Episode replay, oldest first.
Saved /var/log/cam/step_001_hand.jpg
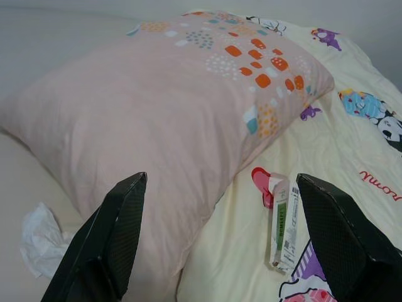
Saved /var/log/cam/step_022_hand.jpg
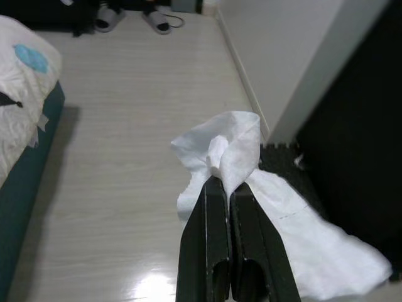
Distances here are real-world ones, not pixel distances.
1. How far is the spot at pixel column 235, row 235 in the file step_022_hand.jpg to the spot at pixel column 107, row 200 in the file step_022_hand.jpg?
Around 0.90 m.
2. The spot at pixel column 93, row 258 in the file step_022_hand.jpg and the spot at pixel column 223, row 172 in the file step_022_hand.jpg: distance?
Around 0.86 m.
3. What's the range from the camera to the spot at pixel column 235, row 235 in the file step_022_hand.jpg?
Around 0.07 m.
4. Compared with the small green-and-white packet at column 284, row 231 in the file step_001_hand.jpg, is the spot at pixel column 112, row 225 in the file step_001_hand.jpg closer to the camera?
Yes.
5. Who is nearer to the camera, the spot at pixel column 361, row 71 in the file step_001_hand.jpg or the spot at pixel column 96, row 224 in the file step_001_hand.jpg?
The spot at pixel column 96, row 224 in the file step_001_hand.jpg.
